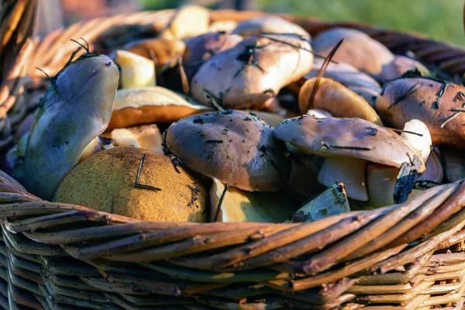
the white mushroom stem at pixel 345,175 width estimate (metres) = 0.02
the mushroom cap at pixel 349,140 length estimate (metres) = 0.08
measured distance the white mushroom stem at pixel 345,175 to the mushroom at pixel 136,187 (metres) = 0.12
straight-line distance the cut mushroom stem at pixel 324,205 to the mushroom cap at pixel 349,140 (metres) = 0.04
